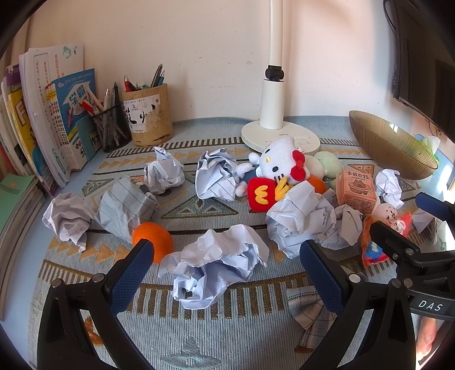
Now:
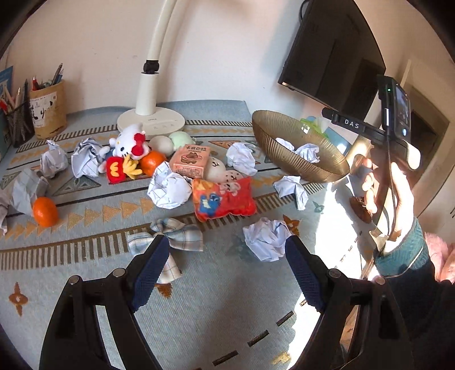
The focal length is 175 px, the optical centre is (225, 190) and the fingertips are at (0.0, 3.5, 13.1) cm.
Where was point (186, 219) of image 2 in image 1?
[350, 265]
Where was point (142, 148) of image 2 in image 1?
[303, 170]
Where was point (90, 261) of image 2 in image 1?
[225, 320]
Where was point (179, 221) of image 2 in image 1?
[347, 268]
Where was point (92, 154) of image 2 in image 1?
[225, 171]
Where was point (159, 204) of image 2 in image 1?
[324, 243]
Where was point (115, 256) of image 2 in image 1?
[264, 316]
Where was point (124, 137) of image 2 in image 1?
[276, 154]
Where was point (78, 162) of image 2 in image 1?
[204, 179]
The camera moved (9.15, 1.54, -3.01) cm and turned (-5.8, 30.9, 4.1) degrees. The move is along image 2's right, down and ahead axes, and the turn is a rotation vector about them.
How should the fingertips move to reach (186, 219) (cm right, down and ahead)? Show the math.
In image 1: (350, 265)
Lens distortion: too large to triangulate
Estimated depth ≈ 21.2 cm
Right of the camera ≈ -4.9 cm
Down from the camera ≈ 3.7 cm
From the fingertips = (right, down, depth) − fingertips = (-4.9, 3.7, 21.2) − (0.0, 3.5, 13.1) = (-4.9, 0.2, 8.1) cm
Would closing now pinch that exact spot? no
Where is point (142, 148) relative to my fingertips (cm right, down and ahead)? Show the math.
In image 1: (303, 170)
Lens distortion: too large to triangulate
Estimated depth ≈ 20.6 cm
Right of the camera ≈ -10.9 cm
Down from the camera ≈ -5.5 cm
From the fingertips = (right, down, depth) − fingertips = (-10.9, -5.5, 20.6) − (0.0, 3.5, 13.1) = (-10.9, -9.0, 7.5) cm
Would closing now pinch that exact spot? no
